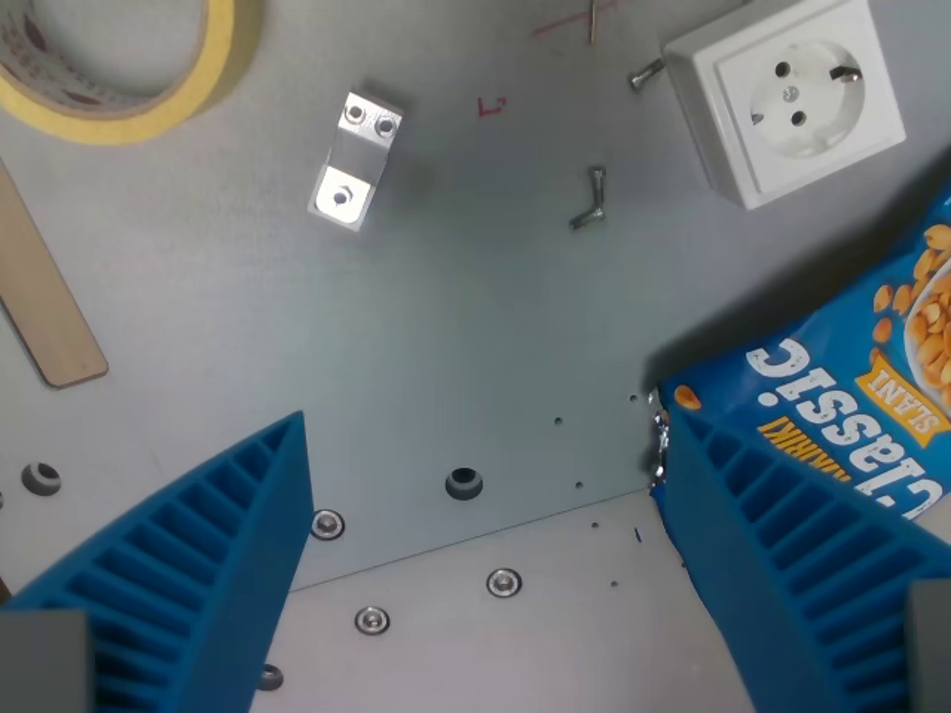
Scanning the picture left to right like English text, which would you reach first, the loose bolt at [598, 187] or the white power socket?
The loose bolt

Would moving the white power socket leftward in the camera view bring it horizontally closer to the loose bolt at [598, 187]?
Yes

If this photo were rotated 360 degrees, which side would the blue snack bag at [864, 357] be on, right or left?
Right

